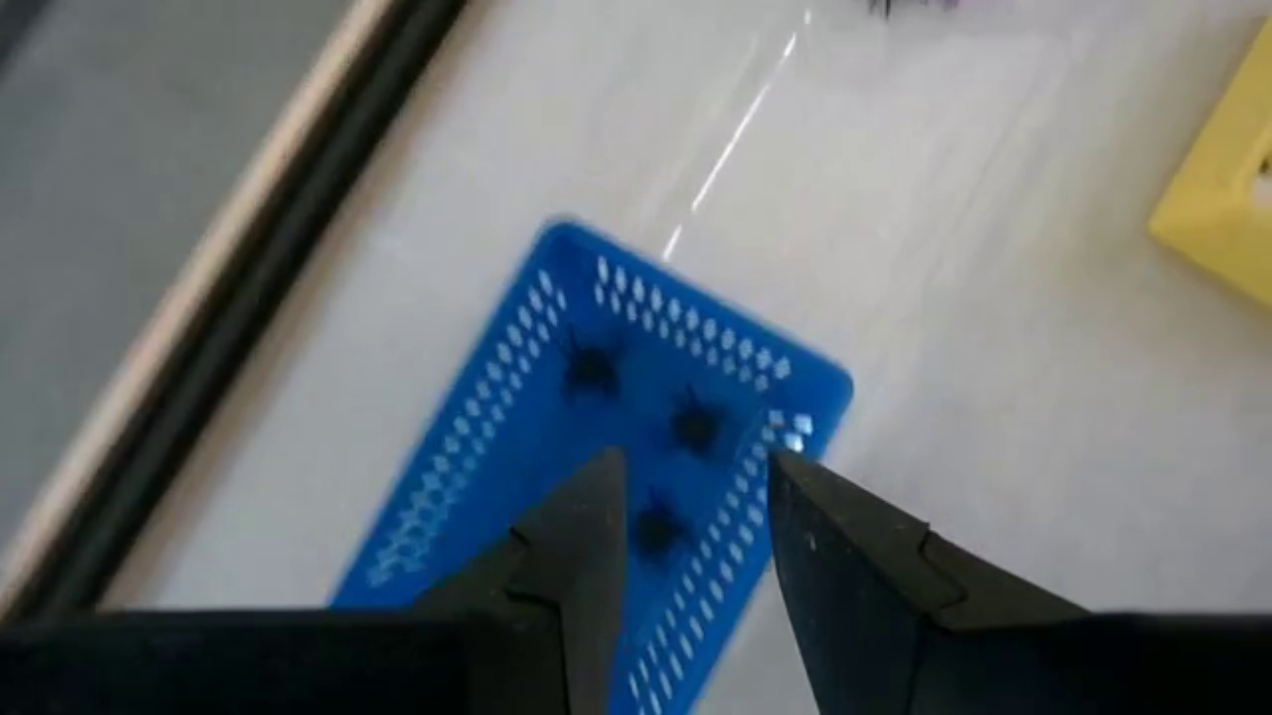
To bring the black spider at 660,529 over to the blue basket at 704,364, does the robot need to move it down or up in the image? up
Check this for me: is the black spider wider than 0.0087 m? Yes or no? Yes.
